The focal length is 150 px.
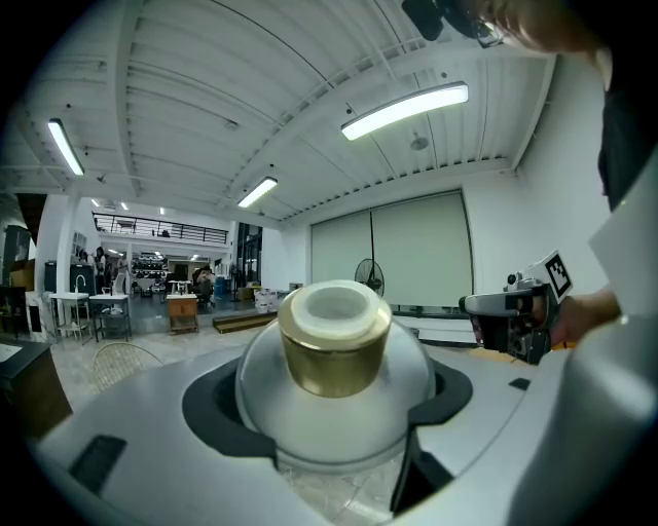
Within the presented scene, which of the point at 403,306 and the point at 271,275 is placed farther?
the point at 271,275

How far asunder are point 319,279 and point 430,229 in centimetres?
272.9

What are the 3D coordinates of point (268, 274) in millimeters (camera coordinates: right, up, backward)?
(-2073, -364, -4988)

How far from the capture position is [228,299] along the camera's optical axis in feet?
17.23

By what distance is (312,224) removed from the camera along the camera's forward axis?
13.641ft

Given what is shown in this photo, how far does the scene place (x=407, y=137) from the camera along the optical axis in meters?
1.53

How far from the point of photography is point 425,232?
8.161 feet

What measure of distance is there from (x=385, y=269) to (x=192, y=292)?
474.5cm

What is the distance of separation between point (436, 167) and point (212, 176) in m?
3.81

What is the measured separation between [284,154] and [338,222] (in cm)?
202.4

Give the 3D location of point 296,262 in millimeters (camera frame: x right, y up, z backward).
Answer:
(-935, 41, -4190)

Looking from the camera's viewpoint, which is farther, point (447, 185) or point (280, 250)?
point (280, 250)

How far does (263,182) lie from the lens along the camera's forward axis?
2.02 metres

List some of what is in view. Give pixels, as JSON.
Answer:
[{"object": "container", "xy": [334, 381]}]

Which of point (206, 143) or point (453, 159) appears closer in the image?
point (206, 143)

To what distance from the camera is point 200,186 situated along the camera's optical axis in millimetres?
2302

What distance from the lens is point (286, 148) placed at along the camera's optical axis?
1782 millimetres

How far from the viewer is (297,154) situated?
192.1 cm
